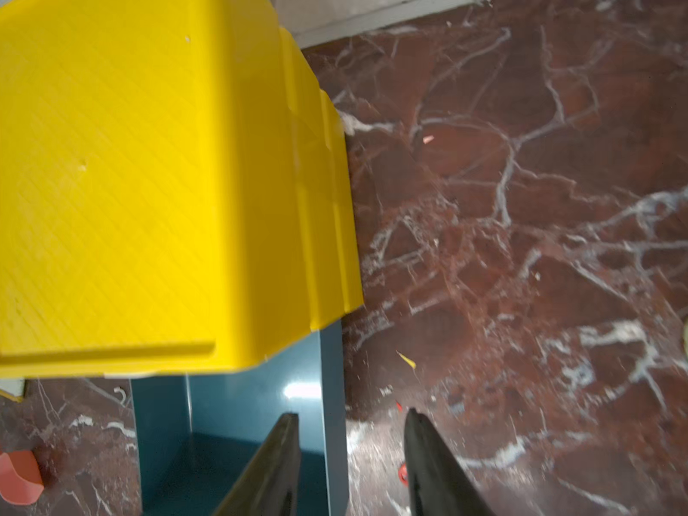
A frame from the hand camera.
Which sits further from the lens, the surface at (358, 396) or the surface at (243, 331)? Answer: The surface at (358, 396) is the farther one.
Quick check: how far is the surface at (243, 331) from the surface at (358, 396)? No need to be exact. Answer: Approximately 25 centimeters.
Estimate the distance from the camera to the surface at (665, 383). No need to be exact. Answer: That's 25 centimeters.
